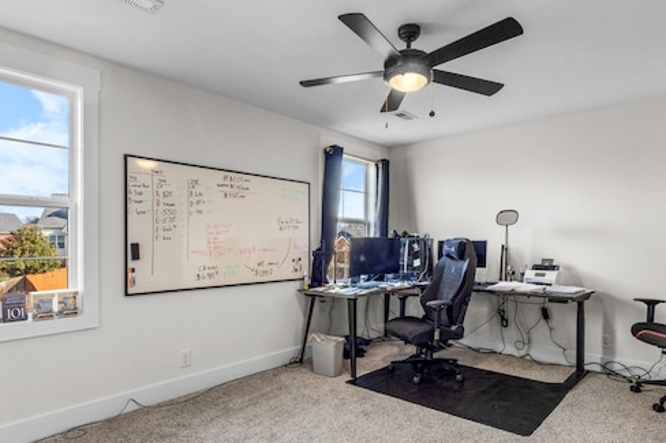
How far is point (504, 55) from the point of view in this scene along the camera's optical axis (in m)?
2.88

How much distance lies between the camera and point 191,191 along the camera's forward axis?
344cm

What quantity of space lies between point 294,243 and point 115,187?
169cm

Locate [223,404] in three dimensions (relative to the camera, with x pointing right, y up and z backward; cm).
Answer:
(-80, -134, -312)

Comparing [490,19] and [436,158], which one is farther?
[436,158]

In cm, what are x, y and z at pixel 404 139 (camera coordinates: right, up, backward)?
(85, 96, -517)

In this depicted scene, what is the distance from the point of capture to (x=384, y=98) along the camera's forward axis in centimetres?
373

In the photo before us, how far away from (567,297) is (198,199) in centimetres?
308

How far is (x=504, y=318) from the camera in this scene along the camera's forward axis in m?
4.44

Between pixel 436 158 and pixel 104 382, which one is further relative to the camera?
pixel 436 158

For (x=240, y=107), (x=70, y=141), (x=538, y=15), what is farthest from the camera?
(x=240, y=107)

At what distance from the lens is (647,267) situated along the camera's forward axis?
3.67 m

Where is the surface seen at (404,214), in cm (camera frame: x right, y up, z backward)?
(90, 8, -540)

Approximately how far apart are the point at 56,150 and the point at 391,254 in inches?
122

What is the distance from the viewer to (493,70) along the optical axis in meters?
3.11

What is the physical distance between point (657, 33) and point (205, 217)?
3272 millimetres

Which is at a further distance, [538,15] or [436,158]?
[436,158]

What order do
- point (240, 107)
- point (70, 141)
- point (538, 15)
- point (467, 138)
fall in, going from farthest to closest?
point (467, 138), point (240, 107), point (70, 141), point (538, 15)

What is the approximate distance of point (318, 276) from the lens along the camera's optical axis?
4346 mm

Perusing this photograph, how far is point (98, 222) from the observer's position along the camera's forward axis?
2958mm

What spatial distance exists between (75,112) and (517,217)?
12.7 ft

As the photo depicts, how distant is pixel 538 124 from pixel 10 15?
4.26 metres

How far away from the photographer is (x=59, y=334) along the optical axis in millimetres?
2757
